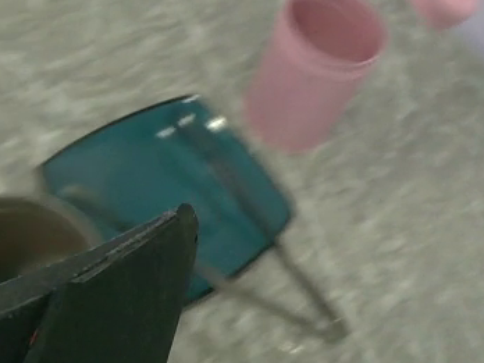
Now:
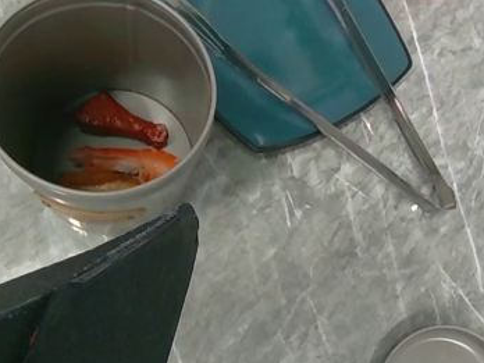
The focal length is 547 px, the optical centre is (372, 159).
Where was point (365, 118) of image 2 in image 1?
[257, 267]
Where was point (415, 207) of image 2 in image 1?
[314, 341]
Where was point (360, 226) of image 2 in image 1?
out of view
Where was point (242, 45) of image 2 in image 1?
[137, 219]
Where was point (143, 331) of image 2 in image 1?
on the gripper
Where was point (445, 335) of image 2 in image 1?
out of view
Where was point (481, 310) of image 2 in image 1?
out of view
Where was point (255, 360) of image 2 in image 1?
out of view
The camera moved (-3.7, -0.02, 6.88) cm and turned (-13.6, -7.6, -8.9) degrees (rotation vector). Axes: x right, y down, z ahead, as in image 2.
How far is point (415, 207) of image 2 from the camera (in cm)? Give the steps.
Match in image 1: (314, 341)
Lens distortion: small
With the camera's turn undone = (314, 341) rotated by (13.6, 7.6, 8.9) degrees = (372, 200)
Shift in x = 372 - 415 = -43 px
Pixels from centre = 372 - 372 = 0 px
Depth = (focal length · move right - pixels from centre · move ahead) / shift = (547 · (-3.7) - 0 · 6.88) / (-43) = (-2023.9 - 0) / (-43) = -2023.9 / (-43) = 47.1 cm
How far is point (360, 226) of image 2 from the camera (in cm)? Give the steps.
Match in image 1: out of view, so can't triangulate
Depth ≈ 45.3 cm
